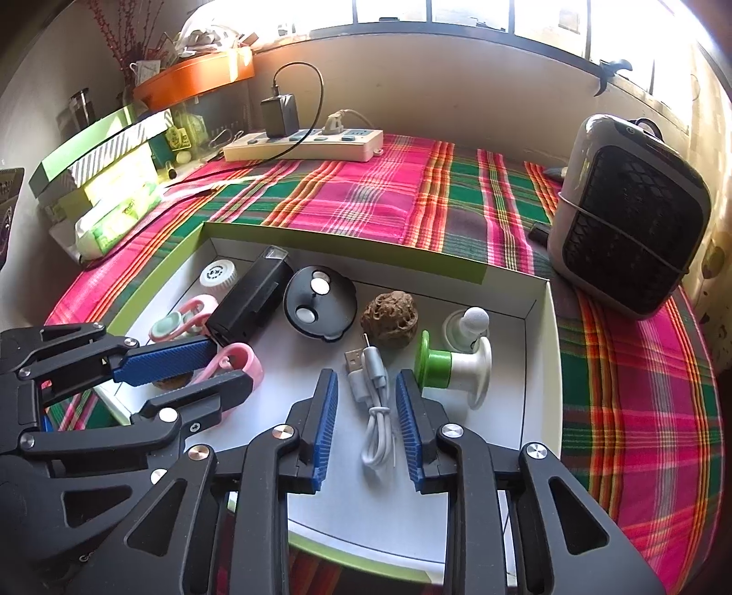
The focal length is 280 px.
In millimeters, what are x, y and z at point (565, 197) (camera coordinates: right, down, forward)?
(138, -75, 146)

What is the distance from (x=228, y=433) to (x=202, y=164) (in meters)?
0.487

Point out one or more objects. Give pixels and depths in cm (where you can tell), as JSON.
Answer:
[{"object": "green-and-white plastic spool", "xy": [445, 368], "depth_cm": 11.2}, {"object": "white coiled USB cable", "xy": [376, 412]}]

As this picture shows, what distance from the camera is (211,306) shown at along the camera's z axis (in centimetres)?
15.0

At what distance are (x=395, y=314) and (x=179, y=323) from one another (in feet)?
0.400

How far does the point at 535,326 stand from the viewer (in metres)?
0.135

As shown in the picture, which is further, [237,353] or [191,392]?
[237,353]

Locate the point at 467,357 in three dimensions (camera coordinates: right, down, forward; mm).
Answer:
(44, 22, 114)

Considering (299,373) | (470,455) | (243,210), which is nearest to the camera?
(470,455)

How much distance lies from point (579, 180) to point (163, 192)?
514 millimetres

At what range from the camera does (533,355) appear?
0.422 ft

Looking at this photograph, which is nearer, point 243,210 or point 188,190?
point 243,210

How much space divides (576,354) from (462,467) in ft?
0.432

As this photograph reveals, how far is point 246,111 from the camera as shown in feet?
1.546

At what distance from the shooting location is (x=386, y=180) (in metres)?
0.281

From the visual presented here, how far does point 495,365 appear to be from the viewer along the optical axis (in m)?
0.137

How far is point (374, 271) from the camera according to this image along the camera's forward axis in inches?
6.61

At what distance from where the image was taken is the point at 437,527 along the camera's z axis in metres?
0.089
